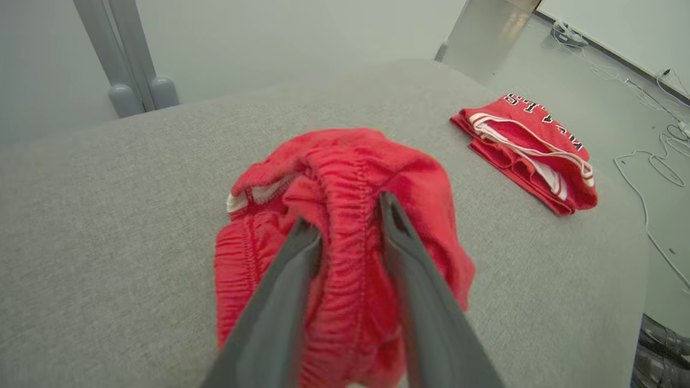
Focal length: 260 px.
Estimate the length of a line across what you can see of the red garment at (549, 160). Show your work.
Actual size ≈ 16.7 cm
Opposite edges: (481, 108), (596, 196)
Apparent size = √((596 - 481)² + (196 - 108)²) = 145 px
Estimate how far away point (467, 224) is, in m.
0.248
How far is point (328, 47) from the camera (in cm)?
68.2
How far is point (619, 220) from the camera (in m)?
0.335
